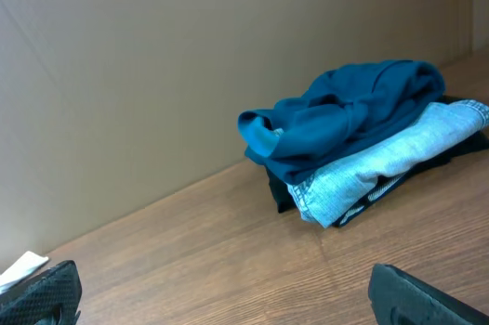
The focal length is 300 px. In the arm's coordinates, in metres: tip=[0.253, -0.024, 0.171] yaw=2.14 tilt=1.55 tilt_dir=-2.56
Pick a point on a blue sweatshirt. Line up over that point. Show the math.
Blue sweatshirt: at (346, 111)
Where the gripper would land: below the picture
Offset right in the picture ≈ 0.113 m
Offset up in the picture ≈ 0.291 m
Picture right, in the arm's axes = (cos(yaw), sin(yaw)) = (cos(2.14), sin(2.14)) = (-0.539, 0.842)
Picture up, in the arm's axes = (-sin(yaw), cos(yaw)) = (-0.842, -0.539)
Move = offset right × picture right + offset up × picture up = 0.113 × (-0.539, 0.842) + 0.291 × (-0.842, -0.539) = (-0.306, -0.062) m
New position = tip + move = (0.253, -0.024) + (-0.306, -0.062) = (-0.053, -0.086) m
Distance to move = √((-0.306)² + (-0.062)²) = 0.312 m
Lined up before moving (within 0.02 m)? 0.312 ≥ 0.02, so no
